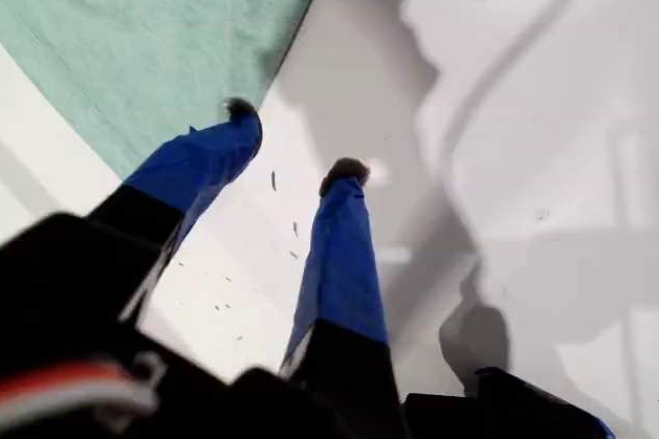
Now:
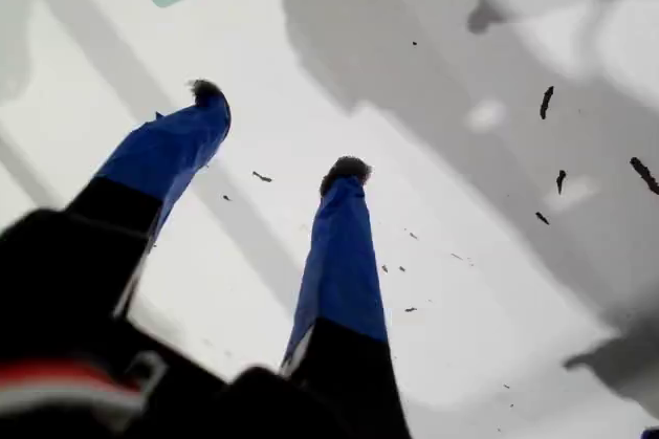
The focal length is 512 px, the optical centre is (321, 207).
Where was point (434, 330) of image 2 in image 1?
[249, 340]
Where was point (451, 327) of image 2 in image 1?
[258, 335]
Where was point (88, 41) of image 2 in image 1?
out of view
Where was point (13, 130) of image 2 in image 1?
out of view
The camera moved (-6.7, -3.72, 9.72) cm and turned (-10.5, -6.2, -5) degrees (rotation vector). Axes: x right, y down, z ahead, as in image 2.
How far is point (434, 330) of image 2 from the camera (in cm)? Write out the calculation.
Match in image 1: (249, 340)
Lens distortion: small
With the camera's turn undone = (249, 340) rotated by (10.5, 6.2, 5) degrees = (299, 238)
Parallax in x = 299 - 434 = -135 px
Pixels from centre = 299 - 321 = -22 px
Depth = (focal length · move right - pixels from centre · move ahead) / parallax = (512 · (-6.7) - (-22) · 9.72) / (-135) = (-3430.4 - (-213.84)) / (-135) = -3216.56 / (-135) = 23.8 cm
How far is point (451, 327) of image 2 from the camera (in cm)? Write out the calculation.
Match in image 1: (258, 335)
Lens distortion: small
With the camera's turn undone = (258, 335) rotated by (10.5, 6.2, 5) degrees = (308, 235)
Parallax in x = 308 - 451 = -143 px
Pixels from centre = 308 - 321 = -13 px
Depth = (focal length · move right - pixels from centre · move ahead) / parallax = (512 · (-6.7) - (-13) · 9.72) / (-143) = (-3430.4 - (-126.36)) / (-143) = -3304.04 / (-143) = 23.1 cm
